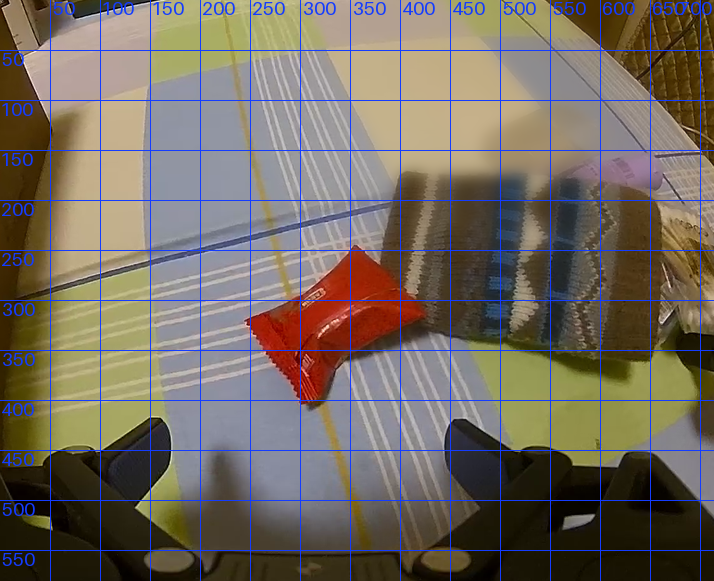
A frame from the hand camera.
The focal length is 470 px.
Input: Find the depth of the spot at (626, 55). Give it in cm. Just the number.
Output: 73.4
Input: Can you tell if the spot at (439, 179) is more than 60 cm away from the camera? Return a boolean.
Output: false
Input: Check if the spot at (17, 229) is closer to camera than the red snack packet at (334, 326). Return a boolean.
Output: false
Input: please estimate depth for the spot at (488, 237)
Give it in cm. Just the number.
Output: 21.6
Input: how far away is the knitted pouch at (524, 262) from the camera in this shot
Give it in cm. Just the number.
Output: 20.8
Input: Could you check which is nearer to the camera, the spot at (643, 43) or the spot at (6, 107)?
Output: spot at (6, 107)
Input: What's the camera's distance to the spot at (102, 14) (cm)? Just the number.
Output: 39.3
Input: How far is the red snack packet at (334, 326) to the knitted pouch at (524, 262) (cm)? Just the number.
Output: 9.2
